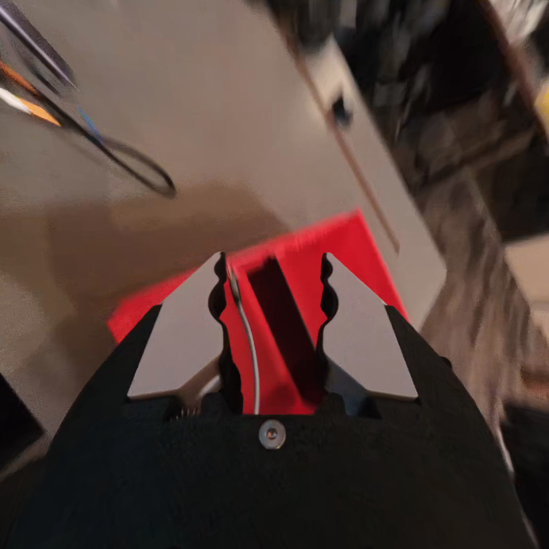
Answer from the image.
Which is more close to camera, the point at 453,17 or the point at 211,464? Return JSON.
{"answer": "point at 211,464"}
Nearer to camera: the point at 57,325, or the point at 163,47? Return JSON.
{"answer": "point at 57,325"}
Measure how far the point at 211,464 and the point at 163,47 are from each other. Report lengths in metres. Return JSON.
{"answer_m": 0.460}
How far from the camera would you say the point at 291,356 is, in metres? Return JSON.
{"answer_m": 0.285}
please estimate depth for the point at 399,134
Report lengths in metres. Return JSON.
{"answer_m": 2.045}
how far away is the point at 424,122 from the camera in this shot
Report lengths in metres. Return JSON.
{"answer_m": 2.629}
